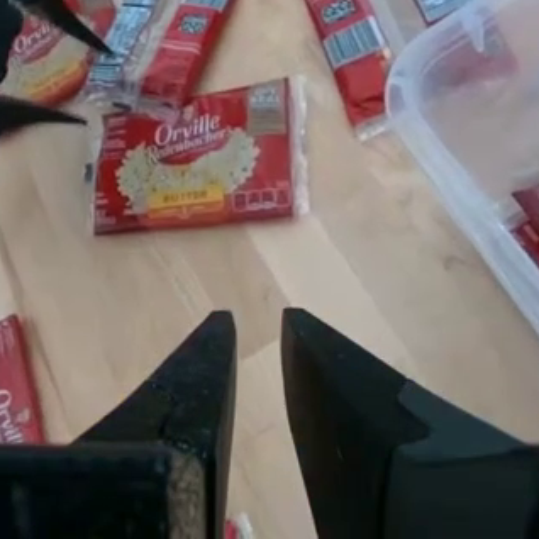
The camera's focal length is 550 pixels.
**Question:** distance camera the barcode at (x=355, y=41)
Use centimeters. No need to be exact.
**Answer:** 39 cm.

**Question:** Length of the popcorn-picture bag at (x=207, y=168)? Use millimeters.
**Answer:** 167 mm.

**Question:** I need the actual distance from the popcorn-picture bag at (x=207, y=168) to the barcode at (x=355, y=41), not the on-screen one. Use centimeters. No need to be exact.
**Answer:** 14 cm.

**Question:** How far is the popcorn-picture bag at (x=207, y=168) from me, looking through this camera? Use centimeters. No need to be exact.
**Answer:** 41 cm.

